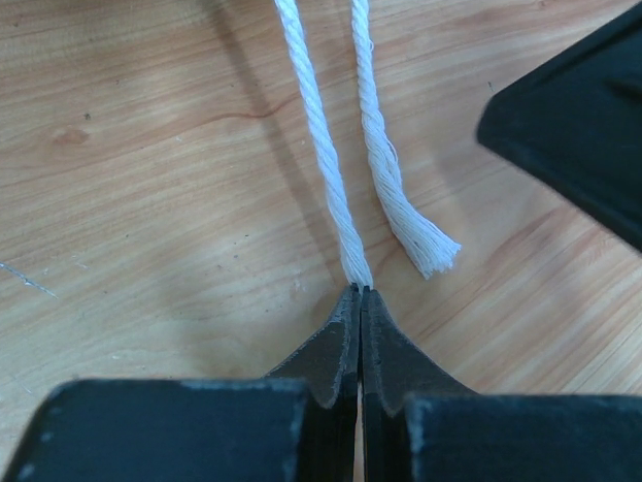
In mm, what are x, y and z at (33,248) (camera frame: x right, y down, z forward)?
(-83, 2, 137)

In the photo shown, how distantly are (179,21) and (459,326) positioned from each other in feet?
0.483

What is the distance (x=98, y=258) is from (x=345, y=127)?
9.3 centimetres

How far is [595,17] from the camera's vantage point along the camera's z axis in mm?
208

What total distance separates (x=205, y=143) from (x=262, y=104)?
25 mm

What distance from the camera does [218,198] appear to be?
151mm

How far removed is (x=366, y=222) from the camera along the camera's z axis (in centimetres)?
16.1

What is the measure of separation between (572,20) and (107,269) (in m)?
0.228

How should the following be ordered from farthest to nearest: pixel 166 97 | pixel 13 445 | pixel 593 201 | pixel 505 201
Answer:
pixel 505 201 → pixel 166 97 → pixel 13 445 → pixel 593 201

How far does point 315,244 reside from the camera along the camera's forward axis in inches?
6.10

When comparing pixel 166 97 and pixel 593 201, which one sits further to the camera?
pixel 166 97

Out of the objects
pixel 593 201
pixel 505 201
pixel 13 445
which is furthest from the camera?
pixel 505 201

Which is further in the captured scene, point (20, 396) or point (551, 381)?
point (551, 381)

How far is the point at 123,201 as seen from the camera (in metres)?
0.145

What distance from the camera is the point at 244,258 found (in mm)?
149

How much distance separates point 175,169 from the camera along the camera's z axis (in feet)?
0.493

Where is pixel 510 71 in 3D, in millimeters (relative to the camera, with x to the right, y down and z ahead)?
(84, -75, 189)

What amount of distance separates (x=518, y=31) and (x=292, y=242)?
0.145m

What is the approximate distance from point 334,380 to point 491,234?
11.8 cm

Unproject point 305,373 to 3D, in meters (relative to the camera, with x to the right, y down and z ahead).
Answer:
(-0.003, 0.024, 0.081)

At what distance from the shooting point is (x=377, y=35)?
178 millimetres

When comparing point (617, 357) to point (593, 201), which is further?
point (617, 357)

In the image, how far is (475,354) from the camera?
0.522 feet
